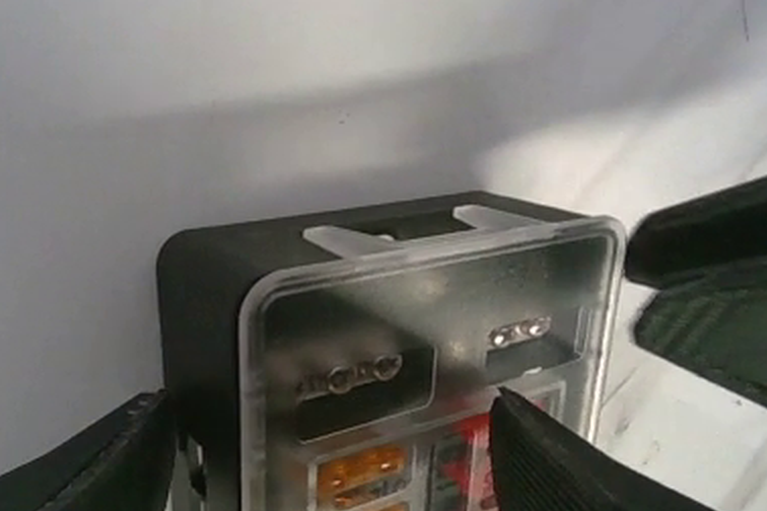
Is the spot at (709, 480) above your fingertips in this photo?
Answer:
No.
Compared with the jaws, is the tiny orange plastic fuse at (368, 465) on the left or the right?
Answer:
Pretty sure it's right.
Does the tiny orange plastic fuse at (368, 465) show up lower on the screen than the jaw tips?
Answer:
Yes.
